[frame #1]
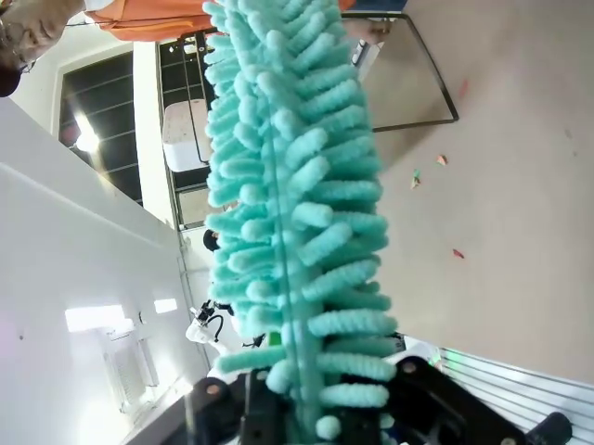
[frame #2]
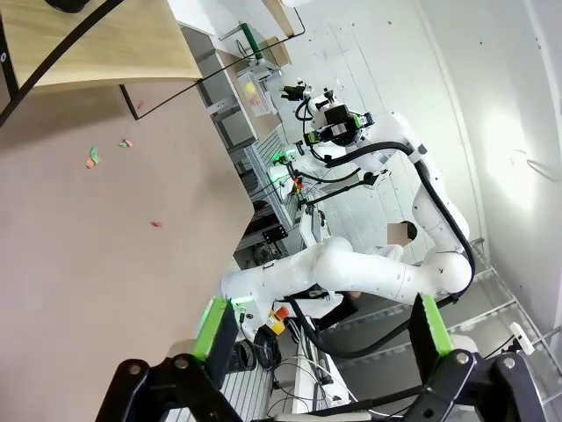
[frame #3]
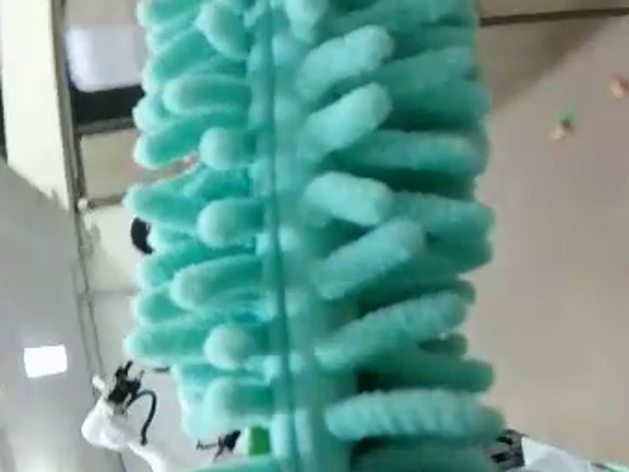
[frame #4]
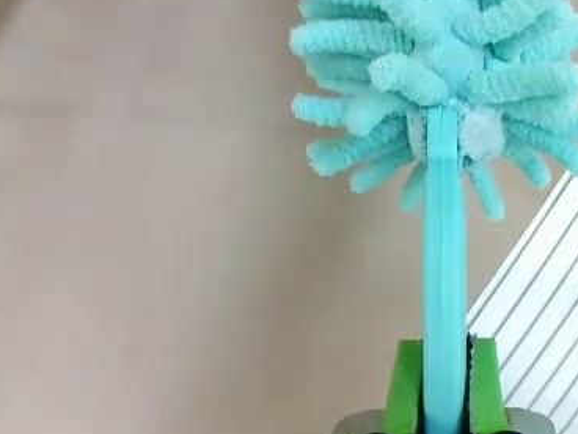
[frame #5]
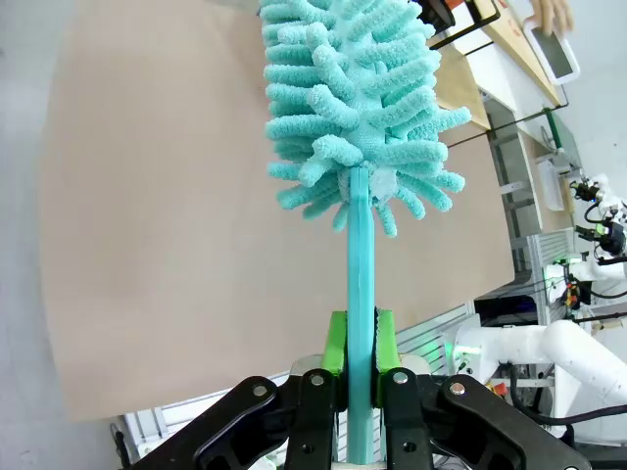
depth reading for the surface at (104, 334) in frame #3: 6.3 m.
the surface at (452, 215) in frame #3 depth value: 0.1 m.
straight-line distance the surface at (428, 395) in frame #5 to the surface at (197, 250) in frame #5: 0.4 m.
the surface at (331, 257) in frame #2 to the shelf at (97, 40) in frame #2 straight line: 0.7 m.
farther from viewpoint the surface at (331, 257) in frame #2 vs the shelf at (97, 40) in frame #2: The surface at (331, 257) in frame #2.
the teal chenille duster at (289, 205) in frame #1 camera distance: 0.1 m.
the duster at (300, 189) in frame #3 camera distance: 0.1 m.
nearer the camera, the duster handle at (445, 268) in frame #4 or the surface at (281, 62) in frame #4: The duster handle at (445, 268) in frame #4.
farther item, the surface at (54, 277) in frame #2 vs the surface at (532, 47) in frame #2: The surface at (532, 47) in frame #2.
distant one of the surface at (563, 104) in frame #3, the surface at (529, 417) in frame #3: The surface at (529, 417) in frame #3.
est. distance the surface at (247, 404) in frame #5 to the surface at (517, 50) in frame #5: 0.5 m.
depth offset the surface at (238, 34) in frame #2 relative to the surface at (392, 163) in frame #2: -1.2 m.
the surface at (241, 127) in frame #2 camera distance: 3.2 m.
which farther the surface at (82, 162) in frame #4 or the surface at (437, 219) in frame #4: The surface at (82, 162) in frame #4.
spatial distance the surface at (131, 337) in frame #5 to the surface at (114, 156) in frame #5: 0.2 m.
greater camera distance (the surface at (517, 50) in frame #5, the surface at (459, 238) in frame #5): The surface at (459, 238) in frame #5.
